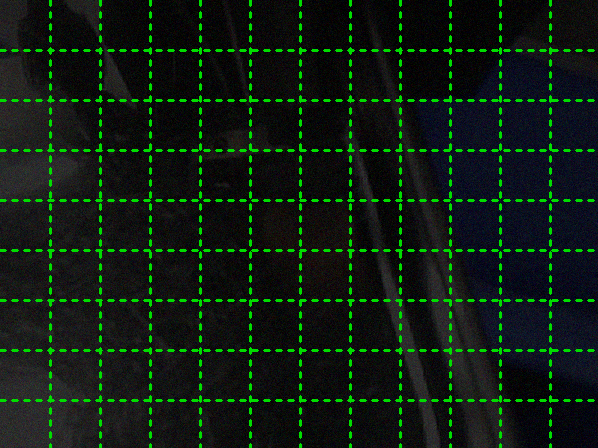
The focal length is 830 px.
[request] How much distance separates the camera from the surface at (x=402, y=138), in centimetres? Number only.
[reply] 11.3
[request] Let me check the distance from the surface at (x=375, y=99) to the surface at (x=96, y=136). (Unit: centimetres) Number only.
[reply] 5.1
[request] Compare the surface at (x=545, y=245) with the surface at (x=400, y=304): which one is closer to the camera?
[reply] surface at (x=400, y=304)
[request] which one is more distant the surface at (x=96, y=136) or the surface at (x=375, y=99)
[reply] surface at (x=96, y=136)
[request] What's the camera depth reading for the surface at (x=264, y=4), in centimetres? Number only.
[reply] 9.5
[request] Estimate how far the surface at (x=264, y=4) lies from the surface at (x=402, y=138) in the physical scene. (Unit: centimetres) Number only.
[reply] 2.8
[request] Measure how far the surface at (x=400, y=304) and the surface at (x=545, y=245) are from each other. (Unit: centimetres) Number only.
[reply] 21.8
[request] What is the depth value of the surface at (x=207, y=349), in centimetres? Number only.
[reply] 13.4
